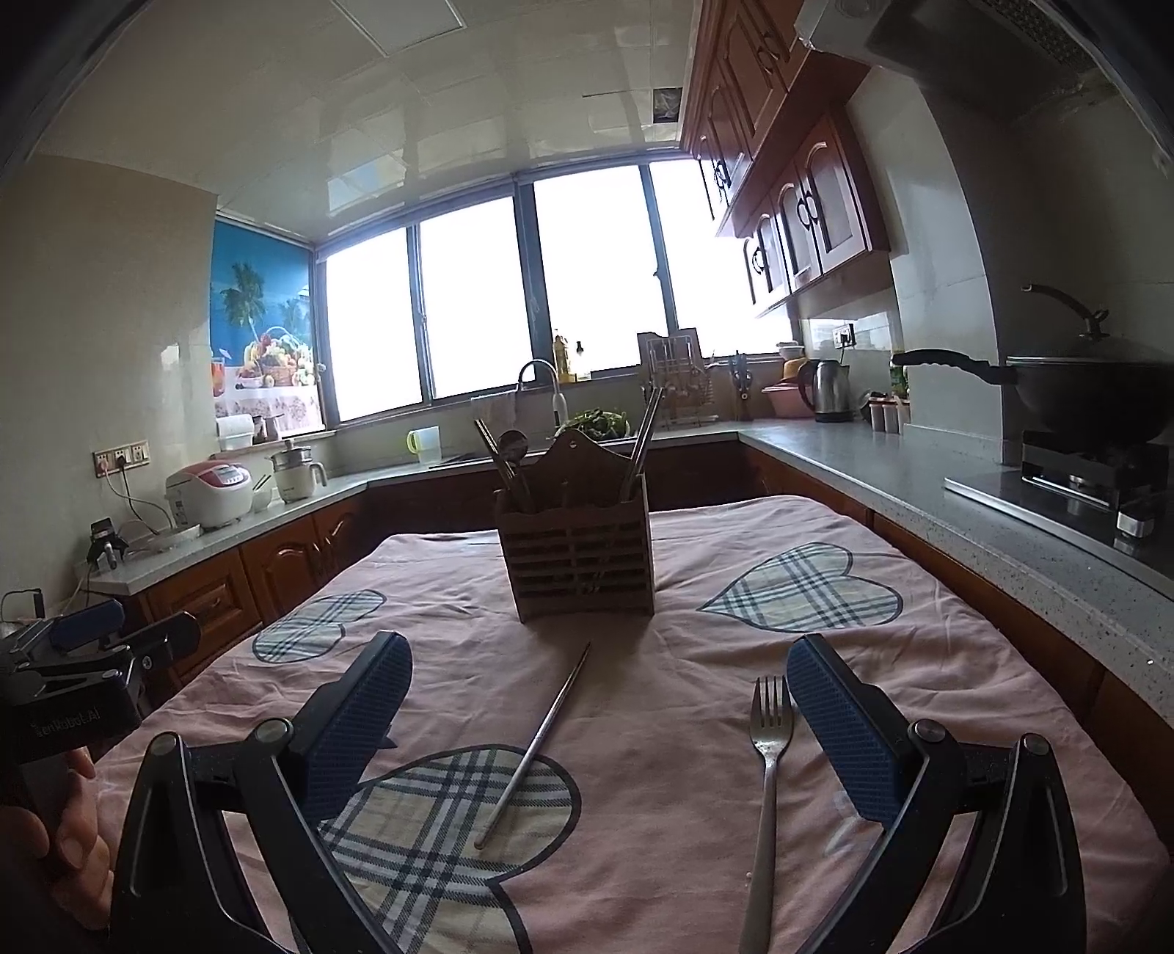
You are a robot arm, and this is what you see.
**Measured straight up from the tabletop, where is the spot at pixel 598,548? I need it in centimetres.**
about 7 cm

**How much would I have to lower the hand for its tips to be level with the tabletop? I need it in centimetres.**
about 14 cm

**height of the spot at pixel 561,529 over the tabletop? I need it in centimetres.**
about 9 cm

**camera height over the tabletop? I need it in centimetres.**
about 21 cm

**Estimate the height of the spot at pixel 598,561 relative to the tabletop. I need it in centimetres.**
about 5 cm

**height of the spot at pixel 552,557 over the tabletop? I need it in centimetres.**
about 6 cm

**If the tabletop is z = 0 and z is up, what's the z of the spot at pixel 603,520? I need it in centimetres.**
about 10 cm

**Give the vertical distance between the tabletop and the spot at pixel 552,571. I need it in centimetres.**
about 5 cm

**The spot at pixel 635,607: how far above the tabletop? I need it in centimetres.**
about 0 cm

